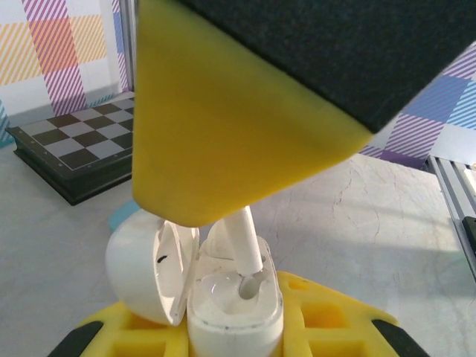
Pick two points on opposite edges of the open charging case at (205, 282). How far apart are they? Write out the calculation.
Physical size ≈ 3.5 cm
Edges: (111, 285), (276, 281)
Size in pixels = sqrt((276 - 111)^2 + (285 - 281)^2) = 165 px
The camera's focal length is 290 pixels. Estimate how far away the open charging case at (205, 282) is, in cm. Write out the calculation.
Depth = focal length * physical size / size in pixels = 290 * 3.5 / 165 = 6.2 cm
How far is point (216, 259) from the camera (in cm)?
7.5
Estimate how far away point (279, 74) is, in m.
0.034
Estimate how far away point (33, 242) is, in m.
0.330
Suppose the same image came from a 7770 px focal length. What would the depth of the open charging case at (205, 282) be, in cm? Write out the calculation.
Depth = focal length * physical size / size in pixels = 7770 * 3.5 / 165 = 164.8 cm
